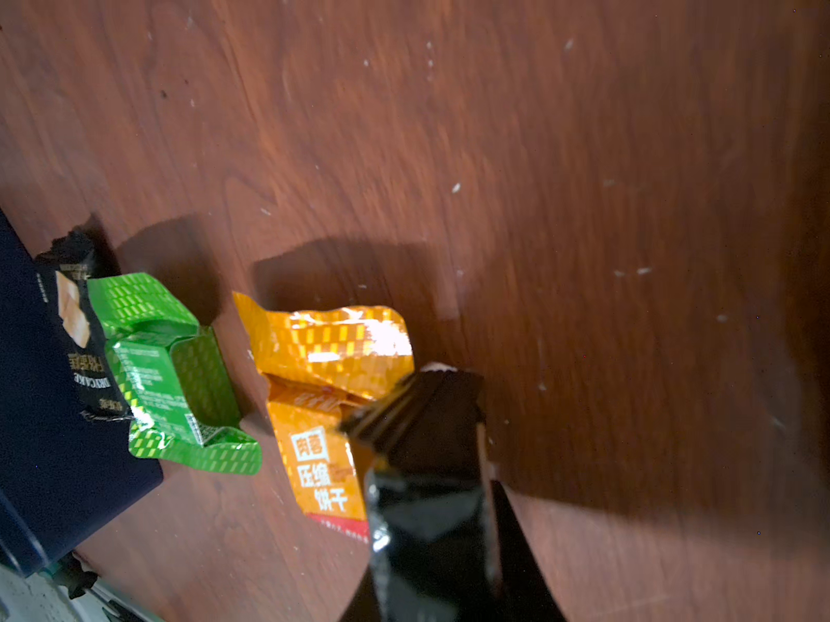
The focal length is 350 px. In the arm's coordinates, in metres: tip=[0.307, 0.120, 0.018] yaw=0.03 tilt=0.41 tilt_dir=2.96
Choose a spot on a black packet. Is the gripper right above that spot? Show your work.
Black packet: pixel (70, 264)
Where the gripper would land: (469, 485)
Gap right in the image: about -0.171 m
Gap up in the image: about 0.045 m
Image right, in the arm's axes = (cos(yaw), sin(yaw)) = (cos(0.03), sin(0.03)) = (1.000, 0.030)
Image up, in the arm's axes = (-sin(yaw), cos(yaw)) = (-0.030, 1.000)
Move = gap right * image right + gap up * image up = -0.171 * (1.000, 0.030) + 0.045 * (-0.030, 1.000) = (-0.172, 0.040) m
New position = tip + move = (0.307, 0.120) + (-0.172, 0.040) = (0.135, 0.160) m
Length of the move = sqrt((-0.172)^2 + 0.040^2) = 0.177 m
Lined up (within 0.02 m)? 0.177 >= 0.02, so no
